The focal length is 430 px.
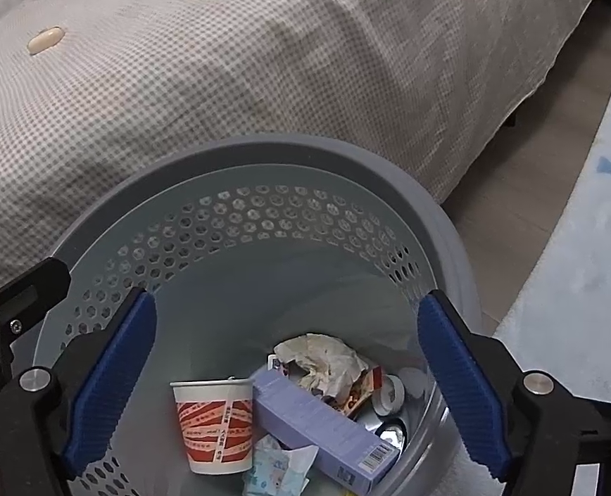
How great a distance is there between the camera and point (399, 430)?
0.376 metres

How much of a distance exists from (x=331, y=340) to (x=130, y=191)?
0.242m

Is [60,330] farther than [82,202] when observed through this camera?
No

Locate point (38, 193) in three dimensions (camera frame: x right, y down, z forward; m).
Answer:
(-0.199, -0.035, 0.277)

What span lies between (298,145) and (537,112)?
0.803 metres

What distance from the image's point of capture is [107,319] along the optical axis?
297 mm

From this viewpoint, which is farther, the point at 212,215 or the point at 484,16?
the point at 484,16

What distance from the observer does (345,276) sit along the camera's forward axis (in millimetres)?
333

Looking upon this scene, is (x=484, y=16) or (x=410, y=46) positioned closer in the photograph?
(x=410, y=46)

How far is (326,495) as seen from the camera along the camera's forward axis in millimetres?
344

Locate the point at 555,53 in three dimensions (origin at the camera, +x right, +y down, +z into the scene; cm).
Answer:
(52.2, -37.8, 71.5)

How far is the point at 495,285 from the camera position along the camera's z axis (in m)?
0.639

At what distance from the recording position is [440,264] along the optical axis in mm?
183

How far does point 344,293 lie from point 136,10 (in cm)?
36.0

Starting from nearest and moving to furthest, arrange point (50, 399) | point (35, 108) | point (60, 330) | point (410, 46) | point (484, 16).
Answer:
point (50, 399)
point (60, 330)
point (35, 108)
point (410, 46)
point (484, 16)

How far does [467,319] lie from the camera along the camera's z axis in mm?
164

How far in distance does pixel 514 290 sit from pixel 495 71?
0.341 meters

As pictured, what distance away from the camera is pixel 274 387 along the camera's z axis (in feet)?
1.264

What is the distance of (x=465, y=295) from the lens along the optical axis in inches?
6.73

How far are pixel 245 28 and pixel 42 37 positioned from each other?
0.306 m

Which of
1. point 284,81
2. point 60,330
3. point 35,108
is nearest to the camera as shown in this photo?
point 60,330

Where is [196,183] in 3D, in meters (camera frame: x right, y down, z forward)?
(-0.076, -0.044, 0.294)
